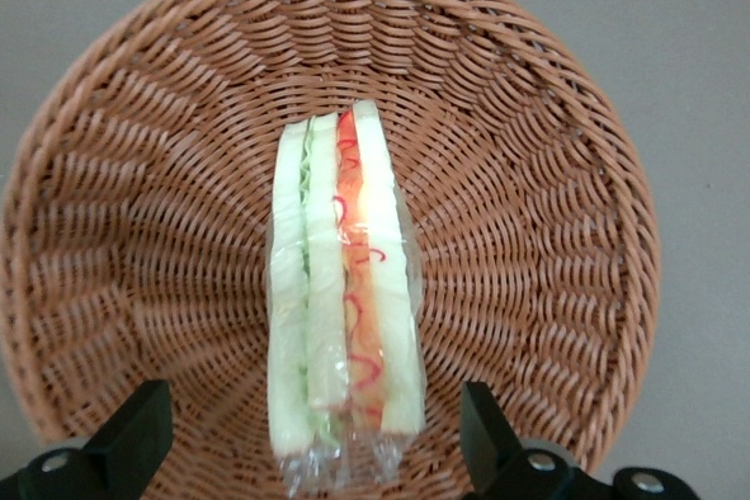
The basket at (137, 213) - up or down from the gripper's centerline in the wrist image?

up

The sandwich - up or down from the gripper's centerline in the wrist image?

up

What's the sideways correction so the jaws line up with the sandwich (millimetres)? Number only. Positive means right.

8

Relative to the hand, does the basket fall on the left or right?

left

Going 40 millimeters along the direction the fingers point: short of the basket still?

yes

